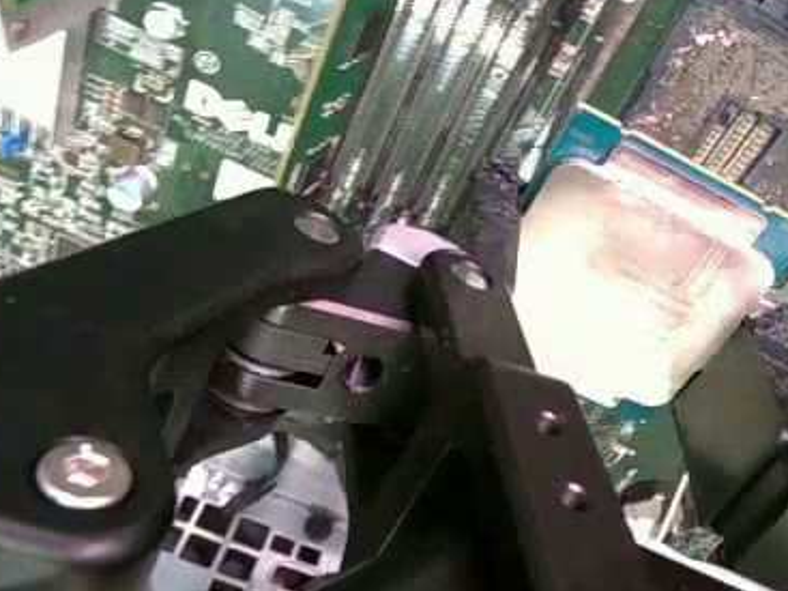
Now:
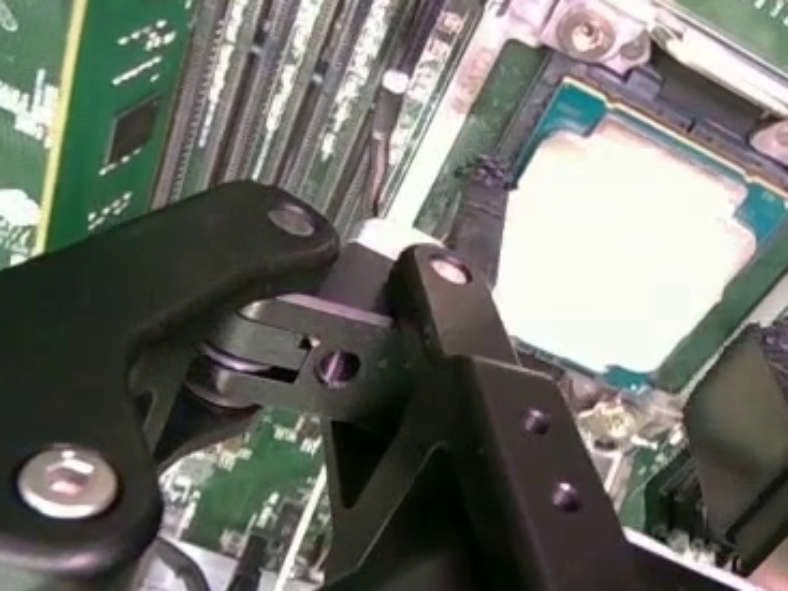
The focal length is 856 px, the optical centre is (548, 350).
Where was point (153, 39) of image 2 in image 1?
out of view
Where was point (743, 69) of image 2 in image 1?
out of view
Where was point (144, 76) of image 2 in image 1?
out of view
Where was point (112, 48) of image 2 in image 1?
out of view
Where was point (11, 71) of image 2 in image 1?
out of view
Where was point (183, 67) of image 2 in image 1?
out of view
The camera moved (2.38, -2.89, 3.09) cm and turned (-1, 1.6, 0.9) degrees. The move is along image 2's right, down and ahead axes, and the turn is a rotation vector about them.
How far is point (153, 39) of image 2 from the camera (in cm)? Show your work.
In image 1: out of view, so can't triangulate
Depth by eye ≈ 12.1 cm
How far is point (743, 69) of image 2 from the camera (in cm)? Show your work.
In image 1: out of view, so can't triangulate
Depth by eye ≈ 13.2 cm
